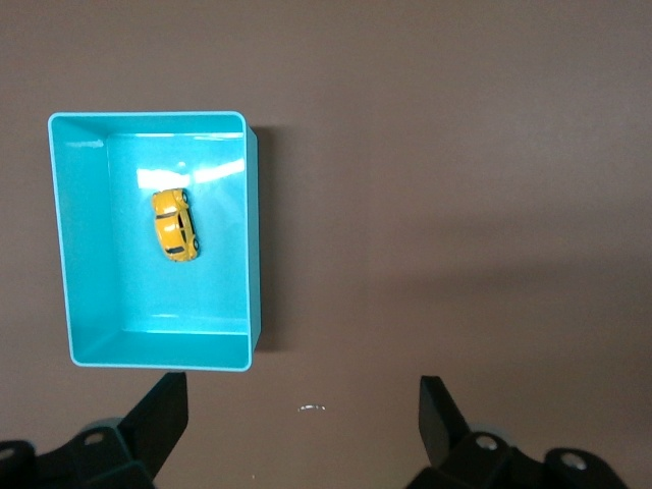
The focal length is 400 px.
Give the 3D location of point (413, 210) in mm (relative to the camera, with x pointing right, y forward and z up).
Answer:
(120, 567, 55)

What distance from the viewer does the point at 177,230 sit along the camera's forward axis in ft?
1.800

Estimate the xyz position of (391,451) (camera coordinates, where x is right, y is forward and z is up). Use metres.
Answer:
(0.100, 0.625, -0.323)

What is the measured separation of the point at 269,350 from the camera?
1.994 ft

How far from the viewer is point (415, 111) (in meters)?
0.546

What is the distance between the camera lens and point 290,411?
62.1cm

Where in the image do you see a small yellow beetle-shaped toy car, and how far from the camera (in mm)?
(174, 224), 547 mm

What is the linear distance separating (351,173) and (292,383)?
333 millimetres

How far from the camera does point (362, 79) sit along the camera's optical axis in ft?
1.779

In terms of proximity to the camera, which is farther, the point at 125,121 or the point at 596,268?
the point at 596,268

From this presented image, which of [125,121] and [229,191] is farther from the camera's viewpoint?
[229,191]

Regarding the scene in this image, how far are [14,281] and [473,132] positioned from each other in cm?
72.3

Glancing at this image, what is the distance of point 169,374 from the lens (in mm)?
144

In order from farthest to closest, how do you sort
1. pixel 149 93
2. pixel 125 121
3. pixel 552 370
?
pixel 552 370, pixel 149 93, pixel 125 121

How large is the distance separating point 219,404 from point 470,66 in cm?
62.4

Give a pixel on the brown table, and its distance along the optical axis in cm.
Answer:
(458, 183), 55.8 cm

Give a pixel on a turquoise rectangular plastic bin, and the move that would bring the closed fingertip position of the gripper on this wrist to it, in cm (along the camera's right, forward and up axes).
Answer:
[252,234], offset (-9.2, 36.2, 8.1)

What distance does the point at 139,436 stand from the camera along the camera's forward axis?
11.5 cm

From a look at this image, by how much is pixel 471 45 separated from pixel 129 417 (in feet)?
1.913

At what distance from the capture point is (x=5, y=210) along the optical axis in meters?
0.591
